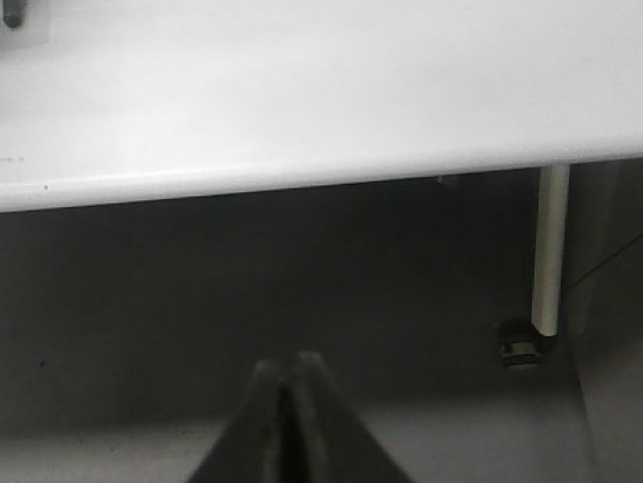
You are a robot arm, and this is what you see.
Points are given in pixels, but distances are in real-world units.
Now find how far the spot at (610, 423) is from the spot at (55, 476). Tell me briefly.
Best guess: 806 millimeters.

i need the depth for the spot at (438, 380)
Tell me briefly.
Its depth is about 1082 millimeters.

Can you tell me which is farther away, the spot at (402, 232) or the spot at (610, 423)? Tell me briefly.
Looks like the spot at (402, 232).

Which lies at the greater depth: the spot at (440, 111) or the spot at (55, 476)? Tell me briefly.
The spot at (55, 476), it's more distant.

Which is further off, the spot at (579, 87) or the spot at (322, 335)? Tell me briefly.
Probably the spot at (322, 335).

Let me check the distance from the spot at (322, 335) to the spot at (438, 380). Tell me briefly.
Just about 193 millimeters.

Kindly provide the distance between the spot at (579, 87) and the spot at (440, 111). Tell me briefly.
roughly 82 millimeters

